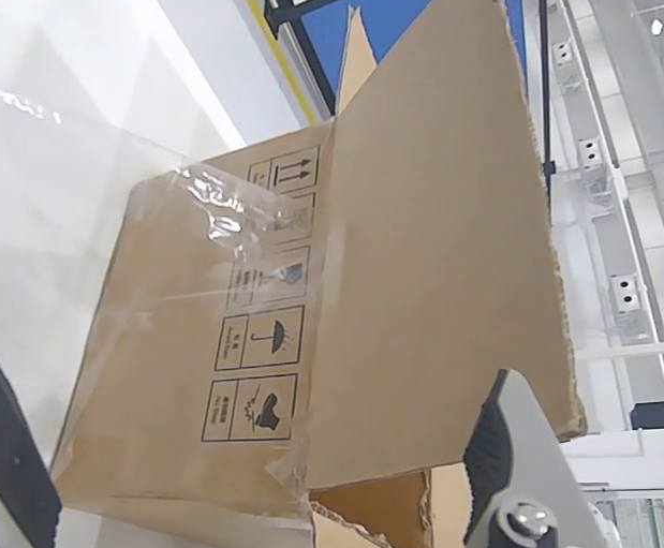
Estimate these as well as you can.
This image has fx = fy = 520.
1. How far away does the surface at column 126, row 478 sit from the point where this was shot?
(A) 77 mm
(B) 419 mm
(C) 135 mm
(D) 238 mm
(D) 238 mm
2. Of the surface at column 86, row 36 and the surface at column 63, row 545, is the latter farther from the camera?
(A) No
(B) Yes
(A) No
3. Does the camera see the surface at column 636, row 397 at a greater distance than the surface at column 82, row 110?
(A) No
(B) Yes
(B) Yes
